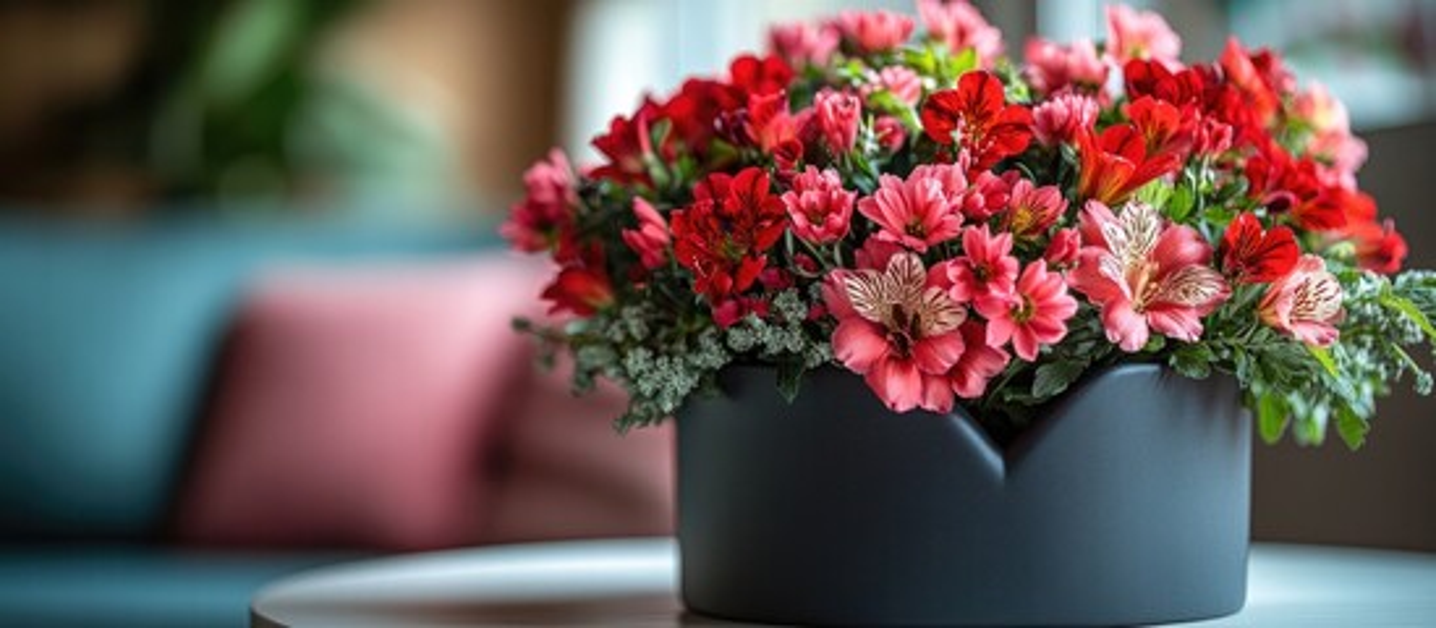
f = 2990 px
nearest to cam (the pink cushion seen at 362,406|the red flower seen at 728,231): The red flower
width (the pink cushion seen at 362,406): 0.4m
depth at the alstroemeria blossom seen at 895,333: 1.3m
